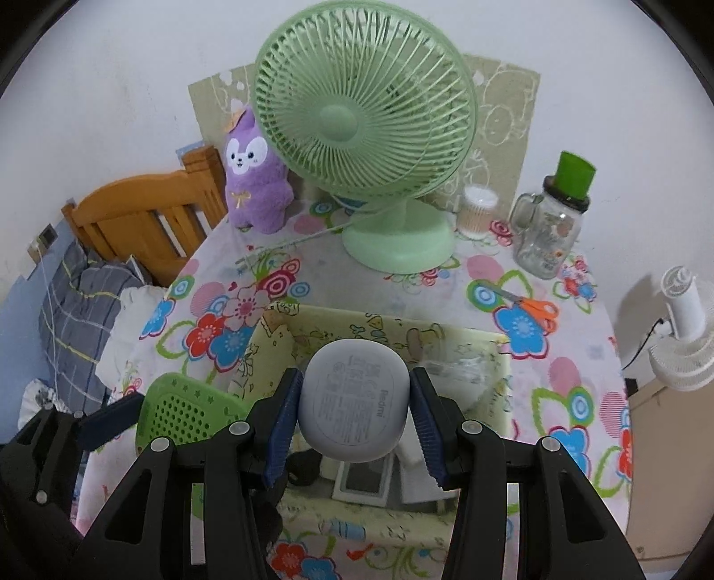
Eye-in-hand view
Question: For my depth test, please say which of point (517, 238) and point (579, 213) is the farther object.
Answer: point (517, 238)

Question: Need depth of point (589, 289) from the camera.
Answer: 12.9 inches

Question: How far off is point (338, 337) from point (422, 472)?
Answer: 5.3 inches

Question: How much distance separates the camera from point (222, 286)?
Answer: 14.9 inches

Question: Which one's further back, point (554, 294) or point (338, 337)?
Answer: point (554, 294)

Question: Report the depth value at point (422, 472).
Answer: 7.4 inches

